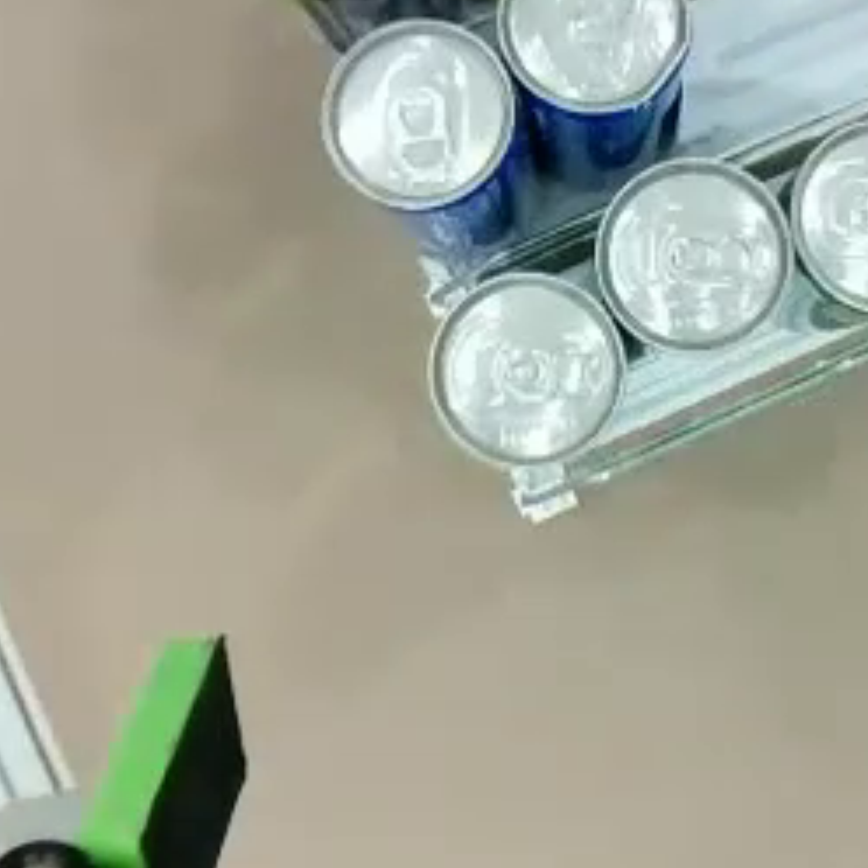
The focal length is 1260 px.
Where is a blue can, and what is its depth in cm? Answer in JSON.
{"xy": [593, 22], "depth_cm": 33.1}
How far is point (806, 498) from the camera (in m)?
0.46
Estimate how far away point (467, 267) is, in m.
0.46
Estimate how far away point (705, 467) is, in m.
0.47
